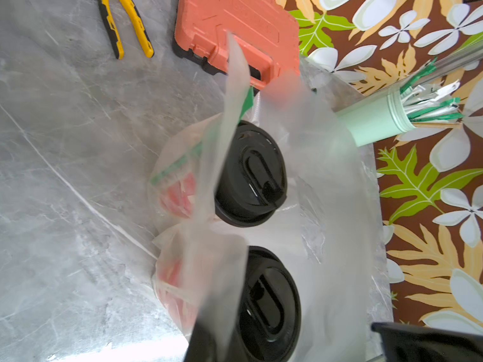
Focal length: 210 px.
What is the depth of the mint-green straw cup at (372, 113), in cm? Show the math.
Real span: about 10.0 cm
Edge pixels: (365, 98), (383, 138)
Span in pixels = sqrt((383 - 365)^2 + (138 - 98)^2) = 44 px
Depth = focal length * real span / span in pixels = 210 * 10.0 / 44 = 47.7 cm
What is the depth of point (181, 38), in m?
0.332
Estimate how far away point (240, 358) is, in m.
0.063
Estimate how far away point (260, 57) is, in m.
0.402
